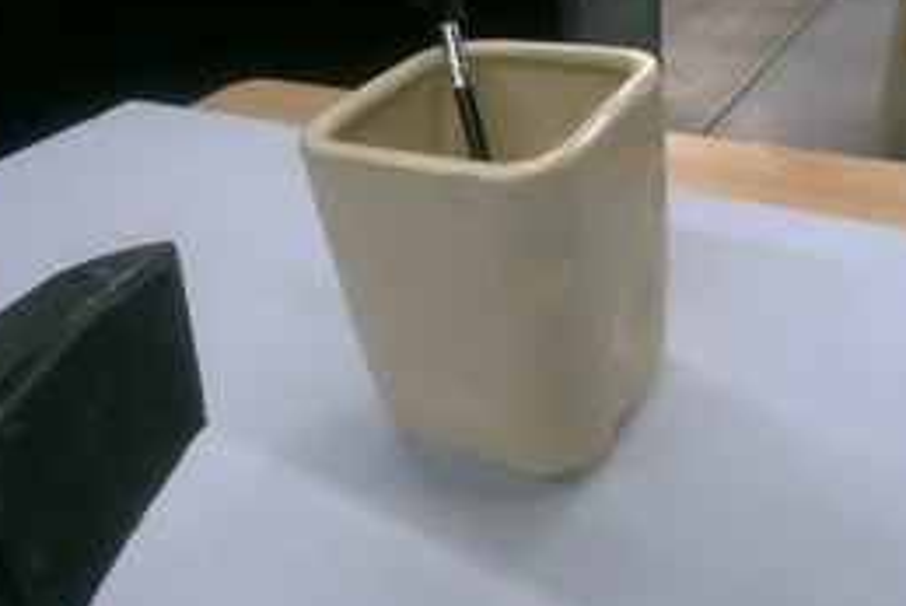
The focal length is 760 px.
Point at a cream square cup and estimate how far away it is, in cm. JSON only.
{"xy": [494, 257], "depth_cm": 17.8}
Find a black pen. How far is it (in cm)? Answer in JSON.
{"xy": [456, 61], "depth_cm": 23.4}
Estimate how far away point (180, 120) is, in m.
0.52
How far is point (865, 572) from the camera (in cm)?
19.5
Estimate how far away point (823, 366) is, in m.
0.26
